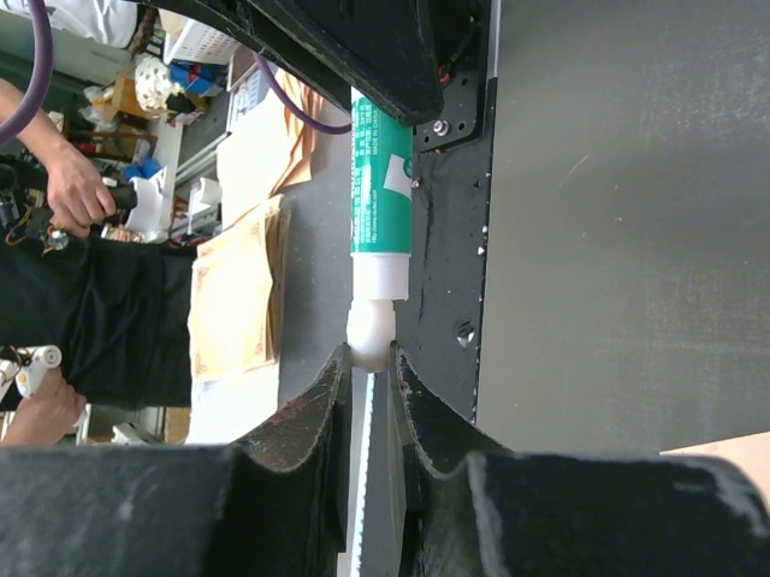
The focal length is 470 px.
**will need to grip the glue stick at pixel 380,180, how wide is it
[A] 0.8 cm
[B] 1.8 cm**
[B]

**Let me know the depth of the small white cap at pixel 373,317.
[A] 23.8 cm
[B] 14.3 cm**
[B]

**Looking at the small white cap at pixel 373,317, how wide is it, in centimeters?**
1.4 cm.

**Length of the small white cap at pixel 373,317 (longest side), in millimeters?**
22 mm.

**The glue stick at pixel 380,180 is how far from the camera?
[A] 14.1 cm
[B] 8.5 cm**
[A]

